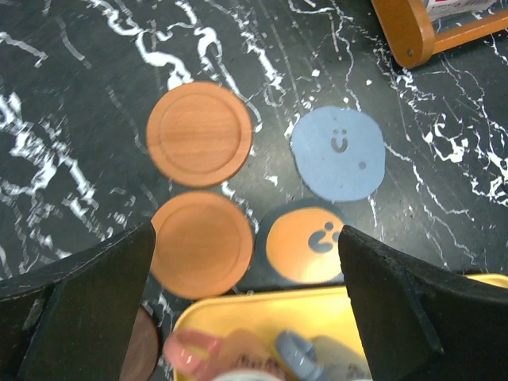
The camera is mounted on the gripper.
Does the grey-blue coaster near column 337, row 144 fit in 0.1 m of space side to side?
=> yes
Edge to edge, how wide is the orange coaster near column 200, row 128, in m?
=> approx. 0.088 m
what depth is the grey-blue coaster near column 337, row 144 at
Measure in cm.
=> approx. 27.3 cm
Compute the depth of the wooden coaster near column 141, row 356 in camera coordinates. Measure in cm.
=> approx. 25.6 cm
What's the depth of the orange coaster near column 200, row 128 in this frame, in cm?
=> approx. 26.4 cm
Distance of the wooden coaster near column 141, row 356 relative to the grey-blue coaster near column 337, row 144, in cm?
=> approx. 24.5 cm
